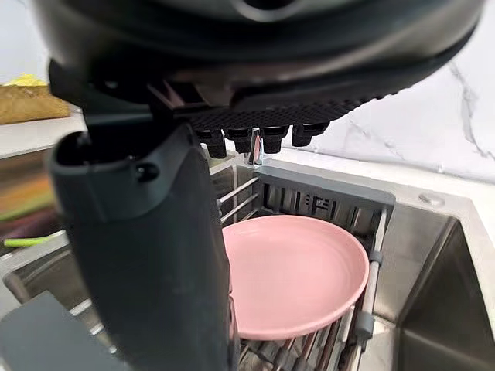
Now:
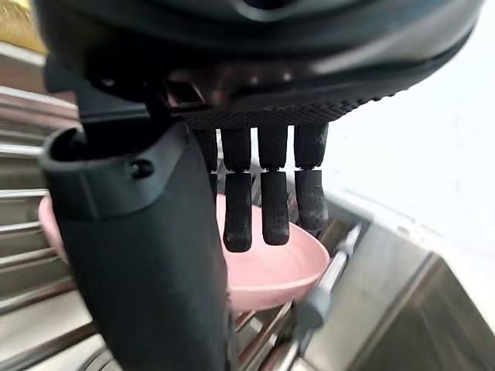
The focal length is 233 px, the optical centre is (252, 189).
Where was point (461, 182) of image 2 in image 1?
[474, 128]
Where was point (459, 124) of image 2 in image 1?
[461, 74]
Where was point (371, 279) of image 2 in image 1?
[406, 246]
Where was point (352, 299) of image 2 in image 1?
[394, 264]
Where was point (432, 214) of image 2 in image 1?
[453, 163]
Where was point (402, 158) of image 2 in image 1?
[414, 120]
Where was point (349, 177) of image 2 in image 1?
[368, 148]
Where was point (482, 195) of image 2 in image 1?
out of view
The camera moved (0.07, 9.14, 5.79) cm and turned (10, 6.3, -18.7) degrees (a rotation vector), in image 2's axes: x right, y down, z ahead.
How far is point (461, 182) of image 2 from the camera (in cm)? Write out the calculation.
In image 1: (474, 128)
Lens distortion: small
With the camera's turn undone = (474, 128) rotated by (-10, -6.3, 18.7) degrees = (430, 236)
Parallax in y = 236 − 182 = 54 px
Pixels from centre = 236 − 189 = 47 px
Depth = (focal length × move down − pixels from centre × move ahead) / parallax = (233 × 9.14 − 47 × 5.79) / 54 = (2129.62 − 272.13) / 54 = 1857.49 / 54 = 34.4 cm
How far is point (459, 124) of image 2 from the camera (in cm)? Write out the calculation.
In image 1: (461, 74)
Lens distortion: small
With the camera's turn undone = (461, 74) rotated by (-10, -6.3, 18.7) degrees = (428, 186)
Parallax in y = 186 − 124 = 62 px
Pixels from centre = 186 − 189 = -3 px
Depth = (focal length × move down − pixels from centre × move ahead) / parallax = (233 × 9.14 − (-3) × 5.79) / 62 = (2129.62 − (-17.37)) / 62 = 2146.99 / 62 = 34.6 cm
